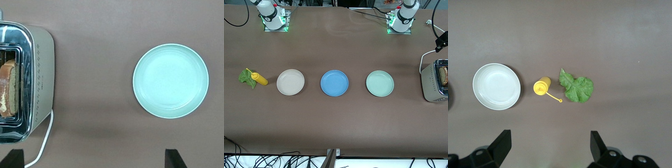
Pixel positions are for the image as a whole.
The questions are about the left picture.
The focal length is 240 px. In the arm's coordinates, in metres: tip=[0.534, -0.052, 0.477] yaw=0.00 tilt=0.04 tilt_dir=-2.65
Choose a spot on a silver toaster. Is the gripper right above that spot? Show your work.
Silver toaster: at (41, 79)
Where the gripper would land: (113, 66)
Gap right in the image ≈ -0.155 m
Gap up in the image ≈ -0.010 m
Image right, in the arm's axes = (cos(yaw), sin(yaw)) = (cos(0.00), sin(0.00)) = (1.000, 0.000)
Image up, in the arm's axes = (-sin(yaw), cos(yaw)) = (0.000, 1.000)
Move = gap right × image right + gap up × image up = -0.155 × (1.000, 0.000) + (-0.010) × (0.000, 1.000) = (-0.155, -0.010) m
New position = tip + move = (0.534, -0.052) + (-0.155, -0.010) = (0.379, -0.062) m
Length of the move = √((-0.155)² + (-0.010)²) = 0.155 m
Lined up (within 0.02 m)? 0.155 ≥ 0.02, so no
